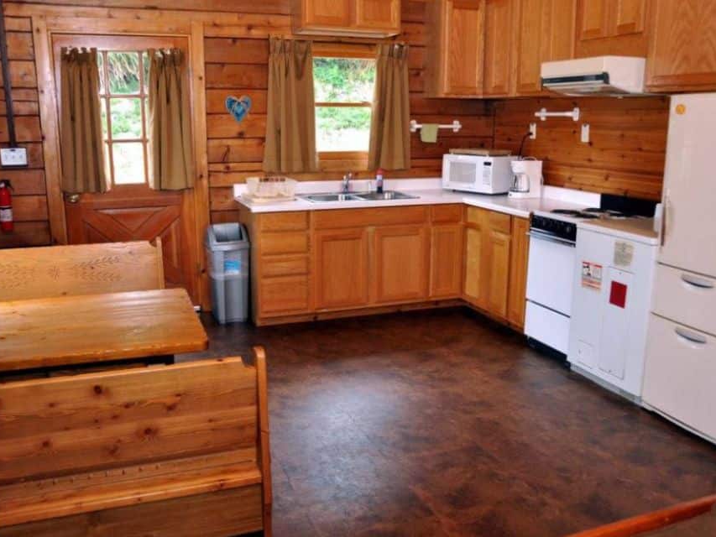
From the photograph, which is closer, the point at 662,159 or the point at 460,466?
the point at 460,466

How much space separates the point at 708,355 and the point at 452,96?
2.88 metres

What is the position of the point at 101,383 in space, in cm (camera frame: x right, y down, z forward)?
(-61, 27, 169)

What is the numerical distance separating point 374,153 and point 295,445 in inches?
111

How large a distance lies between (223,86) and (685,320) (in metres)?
3.38

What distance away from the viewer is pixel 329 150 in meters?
5.43

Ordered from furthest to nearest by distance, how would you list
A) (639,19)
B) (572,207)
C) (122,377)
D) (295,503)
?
(572,207), (639,19), (295,503), (122,377)

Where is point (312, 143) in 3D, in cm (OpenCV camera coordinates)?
(-34, -93, 522)

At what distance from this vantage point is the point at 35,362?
2130 millimetres

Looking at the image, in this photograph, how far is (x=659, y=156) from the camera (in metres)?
4.15

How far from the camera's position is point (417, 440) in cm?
327

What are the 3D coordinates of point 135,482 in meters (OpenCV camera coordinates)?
(-0.57, 0.54, 1.80)

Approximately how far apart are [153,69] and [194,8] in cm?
51

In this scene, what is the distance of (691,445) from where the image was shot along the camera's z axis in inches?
127

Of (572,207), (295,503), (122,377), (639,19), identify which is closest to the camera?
(122,377)

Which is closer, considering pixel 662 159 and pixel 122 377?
pixel 122 377

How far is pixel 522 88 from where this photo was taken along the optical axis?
15.9 feet

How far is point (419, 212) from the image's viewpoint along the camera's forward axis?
5.13 meters

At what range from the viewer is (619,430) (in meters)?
3.36

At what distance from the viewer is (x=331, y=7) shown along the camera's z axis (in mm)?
4816

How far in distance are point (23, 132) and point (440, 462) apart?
3.44 meters

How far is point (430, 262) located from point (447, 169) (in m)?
0.80

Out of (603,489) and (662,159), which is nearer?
(603,489)
